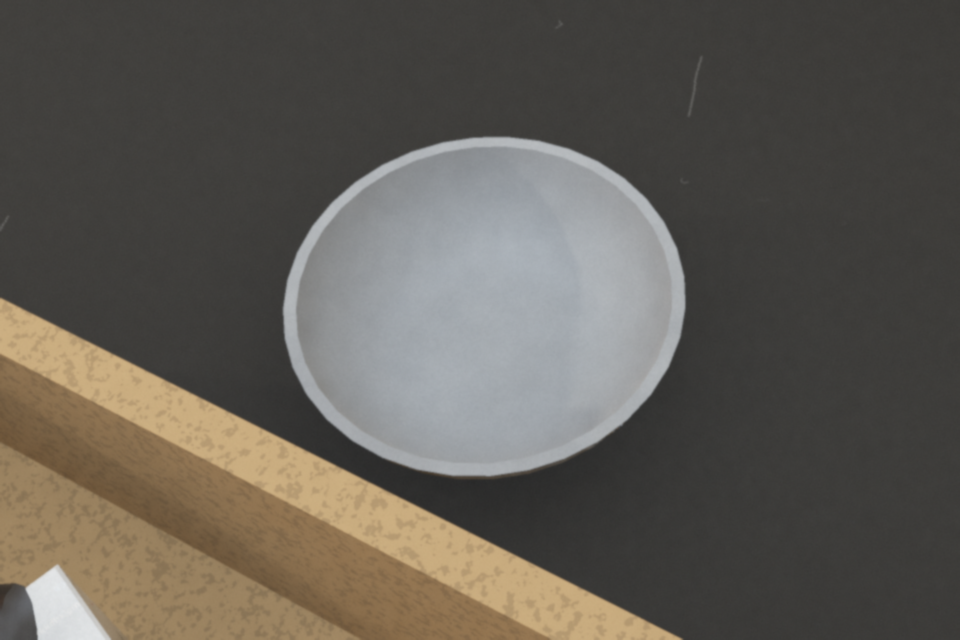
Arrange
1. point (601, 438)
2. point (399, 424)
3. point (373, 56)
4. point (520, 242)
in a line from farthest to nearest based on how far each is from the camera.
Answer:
point (373, 56), point (520, 242), point (399, 424), point (601, 438)

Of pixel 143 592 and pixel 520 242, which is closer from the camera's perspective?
pixel 143 592

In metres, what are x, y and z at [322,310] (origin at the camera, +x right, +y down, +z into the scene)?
(-0.039, -0.002, 0.328)

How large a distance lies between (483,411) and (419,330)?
0.095 feet

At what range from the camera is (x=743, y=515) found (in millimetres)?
308

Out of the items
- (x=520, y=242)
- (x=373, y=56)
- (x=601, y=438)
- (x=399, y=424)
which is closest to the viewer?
(x=601, y=438)

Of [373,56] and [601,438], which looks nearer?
[601,438]

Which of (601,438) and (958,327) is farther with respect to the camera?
(958,327)

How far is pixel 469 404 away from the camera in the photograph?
32.5cm

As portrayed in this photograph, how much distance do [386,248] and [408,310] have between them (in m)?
0.017

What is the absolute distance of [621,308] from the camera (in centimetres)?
33.0

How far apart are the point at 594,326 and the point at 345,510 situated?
0.115 meters

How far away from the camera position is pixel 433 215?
34.6 cm

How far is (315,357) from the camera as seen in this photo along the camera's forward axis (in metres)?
0.317

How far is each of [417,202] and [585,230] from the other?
0.044 metres

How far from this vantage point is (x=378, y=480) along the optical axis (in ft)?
1.053

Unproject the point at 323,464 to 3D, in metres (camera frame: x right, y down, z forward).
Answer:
(-0.028, 0.026, 0.241)

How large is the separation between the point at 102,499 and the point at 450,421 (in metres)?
0.086

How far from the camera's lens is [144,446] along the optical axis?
25.9 centimetres

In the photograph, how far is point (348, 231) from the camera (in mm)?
336

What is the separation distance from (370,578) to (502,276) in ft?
0.377

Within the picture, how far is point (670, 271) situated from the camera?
1.030 feet

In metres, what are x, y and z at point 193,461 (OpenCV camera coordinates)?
(-0.053, 0.026, 0.249)
